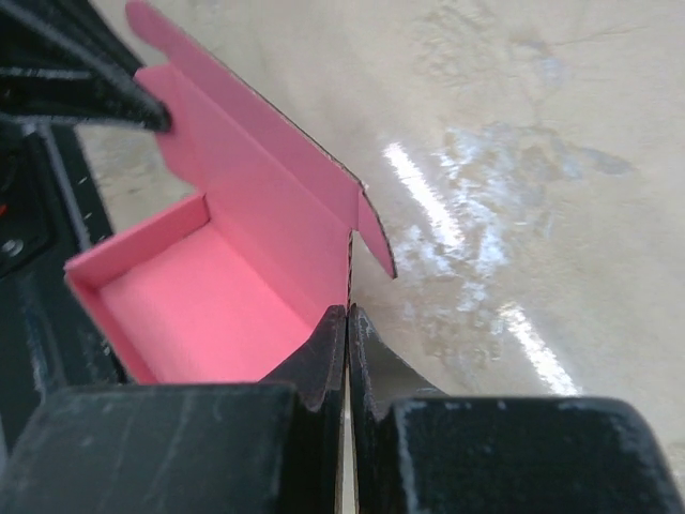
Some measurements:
Prompt: What is the distance between the camera and point (127, 213)? Roughly is fine. Tell me briefly.
Response: 36 centimetres from the camera.

Prompt: Estimate the camera's range to point (302, 262). Roughly is fine. Tell me briefly.
Response: About 18 centimetres from the camera.

Prompt: What's nearer the camera in this picture, point (376, 367) or point (427, 358)? Tell me briefly.
Response: point (376, 367)

Prompt: Now find how far point (166, 324) is from point (427, 358). Roughly is fine. Answer in a sentence.
Response: That's roughly 15 centimetres.

Prompt: Of point (264, 369) and point (455, 277), which sits deeper in the scene? Answer in a sentence.
Response: I'd go with point (455, 277).

Prompt: Estimate the camera's range to point (166, 324). Roughly is fine. Tell me briefly.
Response: Around 21 centimetres.

Prompt: What's the straight distance from point (376, 367) over to point (302, 262)? Roughly is fine. Answer in a sentence.
Response: My estimate is 10 centimetres.

